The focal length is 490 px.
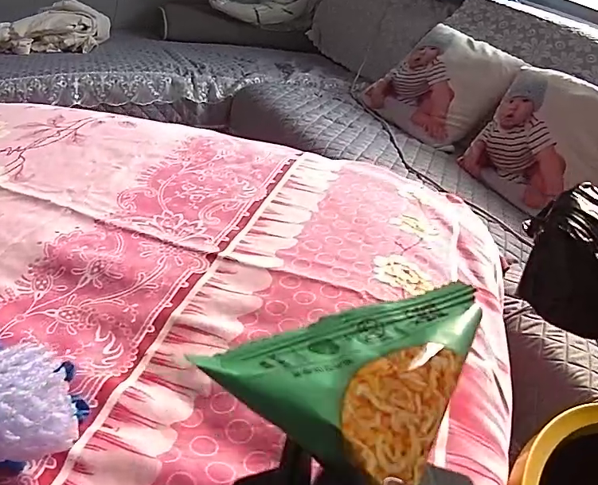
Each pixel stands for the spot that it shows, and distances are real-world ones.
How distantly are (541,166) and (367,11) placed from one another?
4.064 feet

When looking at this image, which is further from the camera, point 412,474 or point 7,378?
point 7,378

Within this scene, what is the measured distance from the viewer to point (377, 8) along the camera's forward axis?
1.880 m

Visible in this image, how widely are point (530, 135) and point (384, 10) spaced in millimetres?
1082

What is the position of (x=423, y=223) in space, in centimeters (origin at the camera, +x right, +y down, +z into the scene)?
(12.1, -2.0, 47.3)

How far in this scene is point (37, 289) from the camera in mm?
321

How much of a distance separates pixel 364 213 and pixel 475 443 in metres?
0.253

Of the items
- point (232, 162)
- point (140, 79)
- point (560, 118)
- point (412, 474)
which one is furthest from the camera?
point (140, 79)

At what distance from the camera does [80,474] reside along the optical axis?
0.205m

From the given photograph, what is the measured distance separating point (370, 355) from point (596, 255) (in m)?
0.128

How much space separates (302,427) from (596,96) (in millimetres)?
1185

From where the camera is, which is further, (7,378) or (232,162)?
(232,162)

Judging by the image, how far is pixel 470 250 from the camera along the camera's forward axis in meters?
0.469

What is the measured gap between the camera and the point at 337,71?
1855 mm

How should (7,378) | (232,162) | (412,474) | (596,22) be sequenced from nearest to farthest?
(412,474) < (7,378) < (232,162) < (596,22)

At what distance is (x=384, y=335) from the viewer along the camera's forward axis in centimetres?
10.8

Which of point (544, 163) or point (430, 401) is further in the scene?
point (544, 163)

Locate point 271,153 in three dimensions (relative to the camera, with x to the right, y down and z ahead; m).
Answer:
(-0.032, -0.101, 0.554)

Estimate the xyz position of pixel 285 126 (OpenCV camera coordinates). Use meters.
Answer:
(-0.036, -0.286, 1.177)

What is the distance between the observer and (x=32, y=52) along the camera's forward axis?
150.5 cm

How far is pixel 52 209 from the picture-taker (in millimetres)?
406

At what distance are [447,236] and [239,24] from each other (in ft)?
6.155

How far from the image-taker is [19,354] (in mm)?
202
